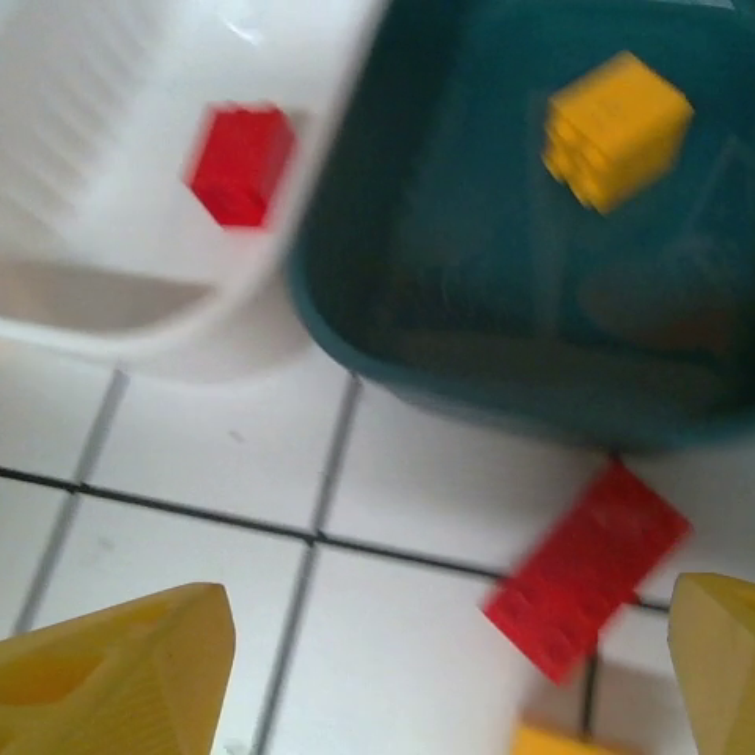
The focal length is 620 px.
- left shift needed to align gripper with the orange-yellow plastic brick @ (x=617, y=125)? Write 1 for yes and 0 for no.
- 0
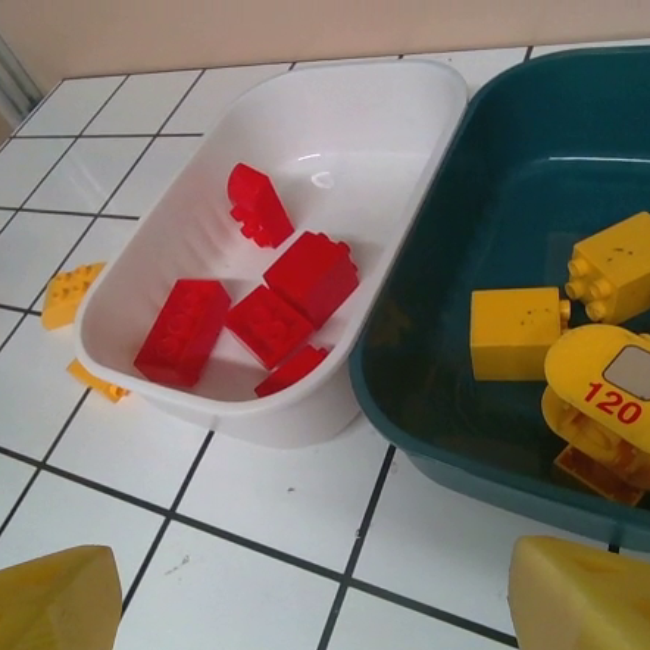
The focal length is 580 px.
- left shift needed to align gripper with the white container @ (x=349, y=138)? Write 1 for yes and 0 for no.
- 0
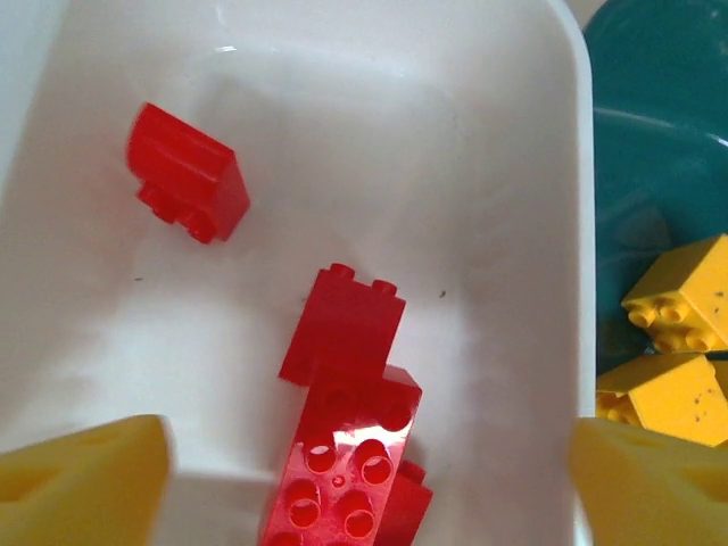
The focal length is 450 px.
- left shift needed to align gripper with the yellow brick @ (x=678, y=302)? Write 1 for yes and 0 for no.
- 0
